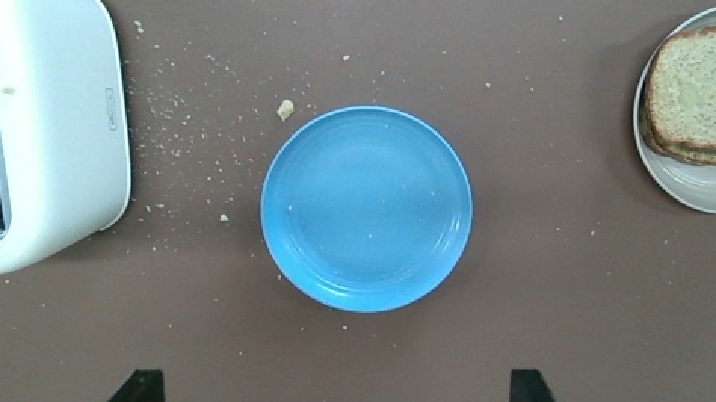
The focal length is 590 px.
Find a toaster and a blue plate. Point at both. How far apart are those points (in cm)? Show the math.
Toaster: pixel (11, 139), depth ≈ 39.2 cm
Blue plate: pixel (366, 198), depth ≈ 56.4 cm
Difference in the image plane ≈ 24.2 cm
Depth difference = 56.4 − 39.2 = 17.2 cm
Distance = √(difference in the image plane² + depth difference²) = √(24.2² + 17.2²) = 29.7 cm
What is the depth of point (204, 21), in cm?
54.3
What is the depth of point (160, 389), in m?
0.152
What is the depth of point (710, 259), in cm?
58.7
